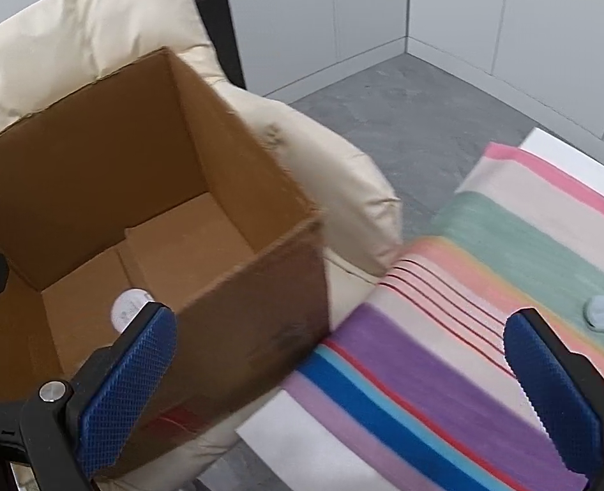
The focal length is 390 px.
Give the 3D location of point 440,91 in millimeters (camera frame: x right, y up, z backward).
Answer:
(498, 552, -1283)

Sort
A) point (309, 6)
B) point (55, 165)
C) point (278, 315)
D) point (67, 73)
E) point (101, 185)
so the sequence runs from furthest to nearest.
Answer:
1. point (309, 6)
2. point (67, 73)
3. point (101, 185)
4. point (55, 165)
5. point (278, 315)

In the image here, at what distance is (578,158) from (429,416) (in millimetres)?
401

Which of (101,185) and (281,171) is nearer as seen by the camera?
(281,171)

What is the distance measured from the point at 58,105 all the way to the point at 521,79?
1.316m

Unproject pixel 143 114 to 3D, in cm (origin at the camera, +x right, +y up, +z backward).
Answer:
(-17.4, 13.5, -38.3)

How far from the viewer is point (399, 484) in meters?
0.265

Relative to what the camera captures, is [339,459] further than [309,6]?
No

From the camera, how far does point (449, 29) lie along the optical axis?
1215 mm

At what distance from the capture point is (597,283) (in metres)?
0.330

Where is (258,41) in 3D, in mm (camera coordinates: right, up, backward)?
(-143, 616, -1083)

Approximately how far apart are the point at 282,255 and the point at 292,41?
114.7 cm

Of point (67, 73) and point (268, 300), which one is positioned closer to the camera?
point (268, 300)

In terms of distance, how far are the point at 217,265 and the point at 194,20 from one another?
0.352m

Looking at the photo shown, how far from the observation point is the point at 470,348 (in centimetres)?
32.2

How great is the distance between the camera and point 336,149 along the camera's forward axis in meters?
0.388

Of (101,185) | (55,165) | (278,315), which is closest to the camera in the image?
(278,315)

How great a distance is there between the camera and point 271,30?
1.081 meters

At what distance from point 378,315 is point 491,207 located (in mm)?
186

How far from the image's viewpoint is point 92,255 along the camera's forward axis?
465mm

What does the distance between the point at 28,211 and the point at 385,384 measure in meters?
0.408

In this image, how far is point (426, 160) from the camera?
43.22 inches

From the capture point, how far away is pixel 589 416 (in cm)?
5.7
